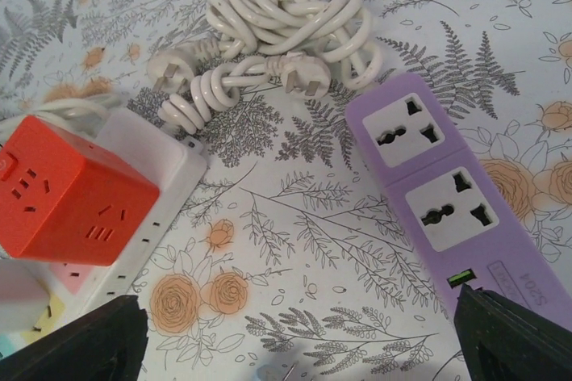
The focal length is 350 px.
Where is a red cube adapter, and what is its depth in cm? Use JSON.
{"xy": [60, 199], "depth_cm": 16.7}
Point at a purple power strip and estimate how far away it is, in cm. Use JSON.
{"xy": [471, 240], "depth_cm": 16.6}
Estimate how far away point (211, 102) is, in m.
0.241
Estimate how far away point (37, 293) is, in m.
0.220
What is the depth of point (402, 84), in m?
0.195
